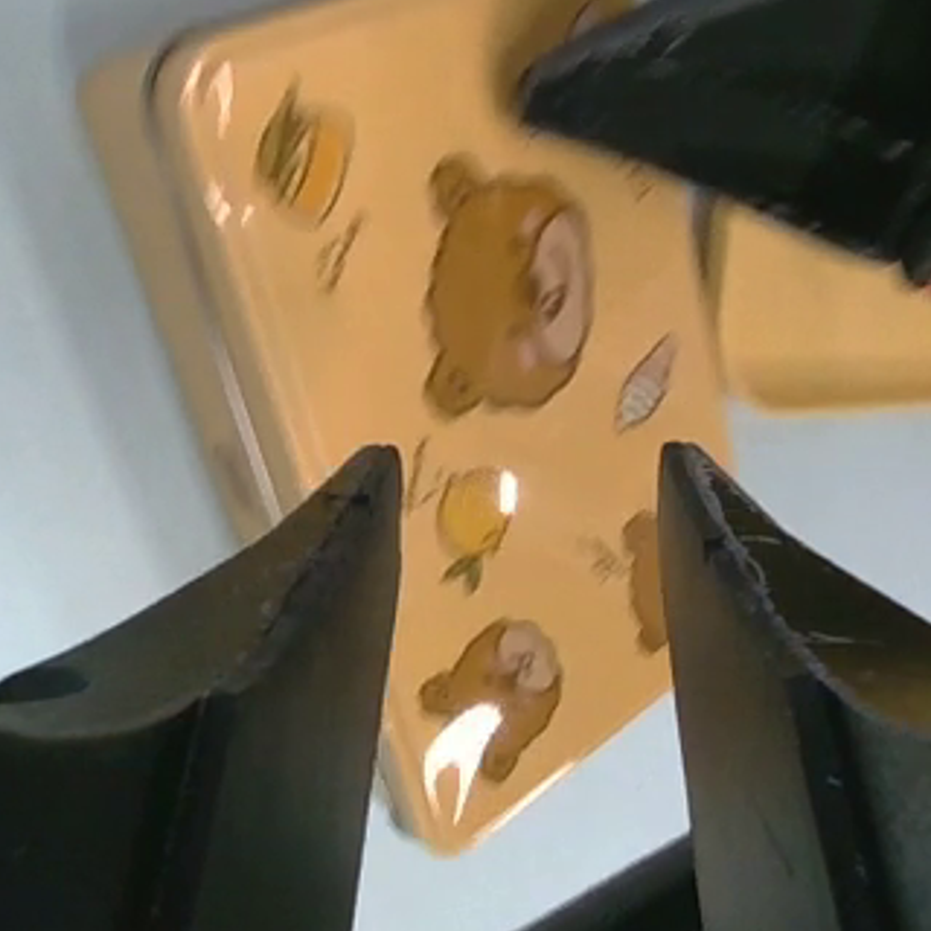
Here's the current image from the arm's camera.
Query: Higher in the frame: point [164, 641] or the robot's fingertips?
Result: The robot's fingertips are higher in the frame.
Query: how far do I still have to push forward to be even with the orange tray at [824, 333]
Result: It's 6.6 inches.
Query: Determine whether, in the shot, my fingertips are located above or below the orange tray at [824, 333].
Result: The fingertips appear below the orange tray at [824, 333] in the shot.
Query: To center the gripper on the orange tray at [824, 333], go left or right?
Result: Easy: right.
